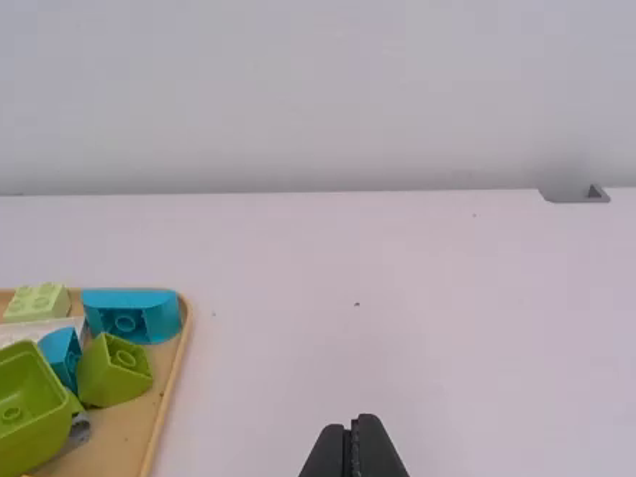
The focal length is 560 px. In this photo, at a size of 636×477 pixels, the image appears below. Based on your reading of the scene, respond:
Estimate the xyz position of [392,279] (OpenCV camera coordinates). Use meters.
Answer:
(0.058, 0.032, 0.435)

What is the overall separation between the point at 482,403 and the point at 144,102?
41.2 cm

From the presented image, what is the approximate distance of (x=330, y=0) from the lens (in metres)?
0.499

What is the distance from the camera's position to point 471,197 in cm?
54.1

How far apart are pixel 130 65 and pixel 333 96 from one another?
0.624ft

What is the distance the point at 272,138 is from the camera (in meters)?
0.567

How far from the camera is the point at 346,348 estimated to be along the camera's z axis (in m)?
0.375

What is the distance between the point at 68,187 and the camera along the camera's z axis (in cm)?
59.5

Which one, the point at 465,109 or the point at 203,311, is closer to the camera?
the point at 203,311

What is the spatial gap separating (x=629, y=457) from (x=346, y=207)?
1.026ft

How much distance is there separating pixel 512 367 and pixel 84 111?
0.452 m

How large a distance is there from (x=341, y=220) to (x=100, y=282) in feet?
0.683

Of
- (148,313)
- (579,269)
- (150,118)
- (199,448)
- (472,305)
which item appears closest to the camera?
(199,448)

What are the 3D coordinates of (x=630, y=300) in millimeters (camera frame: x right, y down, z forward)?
(233, 47, 404)

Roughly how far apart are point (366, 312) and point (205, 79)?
0.919ft

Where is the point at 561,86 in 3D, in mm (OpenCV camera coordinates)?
(239, -149, 539)

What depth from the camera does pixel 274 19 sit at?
507 millimetres

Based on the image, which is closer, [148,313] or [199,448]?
[199,448]

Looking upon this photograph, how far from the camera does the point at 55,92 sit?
543 mm

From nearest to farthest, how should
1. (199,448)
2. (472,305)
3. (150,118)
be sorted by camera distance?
(199,448), (472,305), (150,118)

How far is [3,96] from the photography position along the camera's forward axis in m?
0.546

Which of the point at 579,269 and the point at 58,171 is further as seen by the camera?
the point at 58,171

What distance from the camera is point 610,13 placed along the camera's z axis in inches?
19.77
